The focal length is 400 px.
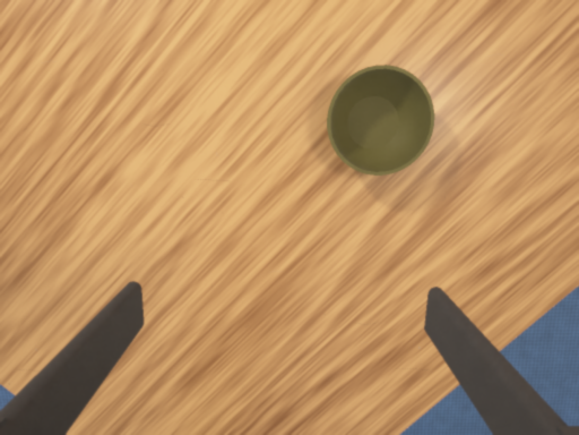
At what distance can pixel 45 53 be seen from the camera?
1.161 feet

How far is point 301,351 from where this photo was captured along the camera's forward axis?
411 mm

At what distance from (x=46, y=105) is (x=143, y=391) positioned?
301 millimetres

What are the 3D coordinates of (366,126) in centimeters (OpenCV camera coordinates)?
(7.0, -8.3, 36.0)

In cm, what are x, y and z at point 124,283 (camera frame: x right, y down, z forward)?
(-16.5, 6.6, 39.8)

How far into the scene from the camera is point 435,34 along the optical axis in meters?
0.347

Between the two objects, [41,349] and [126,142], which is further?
[41,349]

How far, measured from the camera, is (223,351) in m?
0.412

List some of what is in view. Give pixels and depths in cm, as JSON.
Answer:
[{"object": "bowl", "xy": [380, 120], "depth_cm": 35.9}]

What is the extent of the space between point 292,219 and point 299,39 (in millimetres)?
162

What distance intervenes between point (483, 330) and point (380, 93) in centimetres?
25.9

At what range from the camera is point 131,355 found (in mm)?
414

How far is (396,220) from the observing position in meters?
0.381

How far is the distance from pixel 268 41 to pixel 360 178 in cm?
14.8

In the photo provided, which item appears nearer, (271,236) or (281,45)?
(281,45)

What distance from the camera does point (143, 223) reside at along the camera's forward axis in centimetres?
38.5

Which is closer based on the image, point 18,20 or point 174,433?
point 18,20

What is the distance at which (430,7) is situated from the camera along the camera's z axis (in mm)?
343
